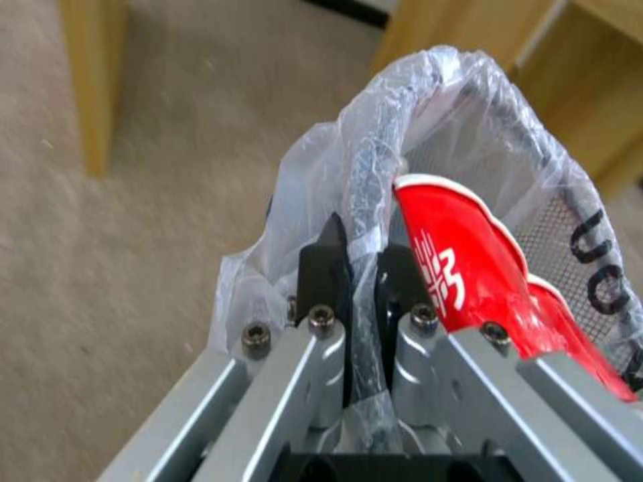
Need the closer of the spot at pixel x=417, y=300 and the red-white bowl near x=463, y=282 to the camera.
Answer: spot at pixel x=417, y=300
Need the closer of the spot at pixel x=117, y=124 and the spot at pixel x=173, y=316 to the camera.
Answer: spot at pixel x=173, y=316
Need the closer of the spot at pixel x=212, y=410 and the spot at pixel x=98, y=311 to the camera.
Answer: spot at pixel x=212, y=410
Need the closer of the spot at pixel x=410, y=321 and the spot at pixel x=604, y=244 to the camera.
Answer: spot at pixel x=410, y=321
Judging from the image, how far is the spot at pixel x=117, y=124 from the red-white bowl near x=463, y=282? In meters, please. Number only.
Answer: 0.593
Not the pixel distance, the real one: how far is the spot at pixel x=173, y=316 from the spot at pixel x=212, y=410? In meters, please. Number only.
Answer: 0.411
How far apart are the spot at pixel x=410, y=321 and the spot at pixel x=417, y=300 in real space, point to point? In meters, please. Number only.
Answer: 0.009
